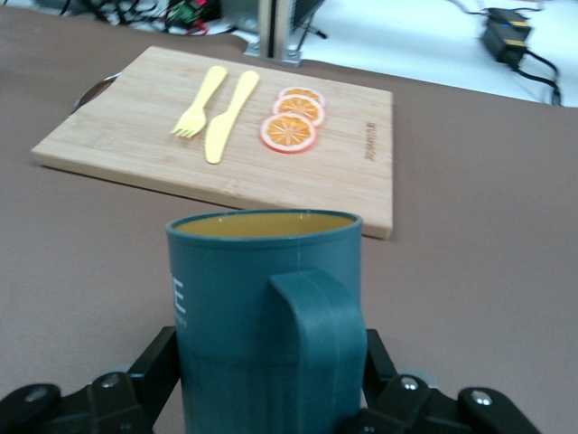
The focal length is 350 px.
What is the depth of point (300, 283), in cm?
9.8
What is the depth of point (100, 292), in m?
0.25
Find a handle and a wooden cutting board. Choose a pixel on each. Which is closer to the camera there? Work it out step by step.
Handle: at (326, 311), depth ≈ 9.1 cm
Wooden cutting board: at (117, 140), depth ≈ 33.3 cm
Compare the depths: 9.1 < 33.3
Answer: handle
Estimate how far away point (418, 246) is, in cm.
30.6
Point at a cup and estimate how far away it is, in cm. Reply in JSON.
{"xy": [272, 338], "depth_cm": 10.3}
